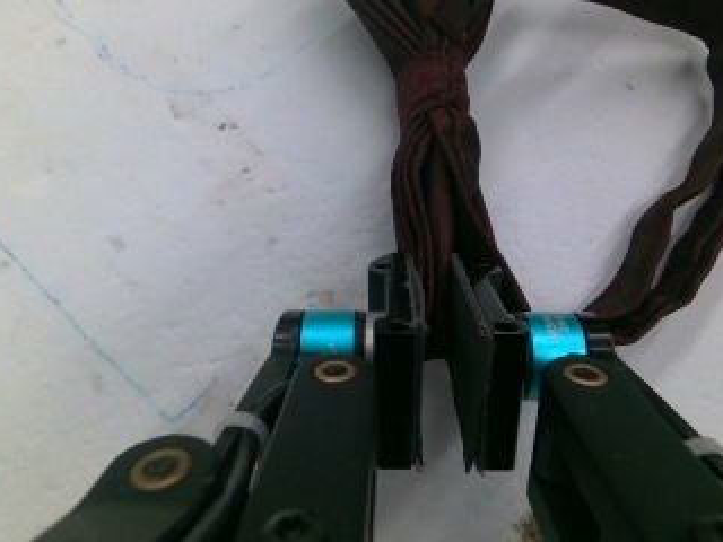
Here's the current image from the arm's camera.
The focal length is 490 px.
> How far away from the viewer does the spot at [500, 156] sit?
The distance between the lens and the spot at [500, 156] is 12.9 centimetres.
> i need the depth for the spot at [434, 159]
The depth of the spot at [434, 159] is 9.4 centimetres.
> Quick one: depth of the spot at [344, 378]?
The z-distance from the camera to the spot at [344, 378] is 6.7 centimetres.
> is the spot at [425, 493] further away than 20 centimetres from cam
no
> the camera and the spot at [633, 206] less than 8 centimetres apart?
no
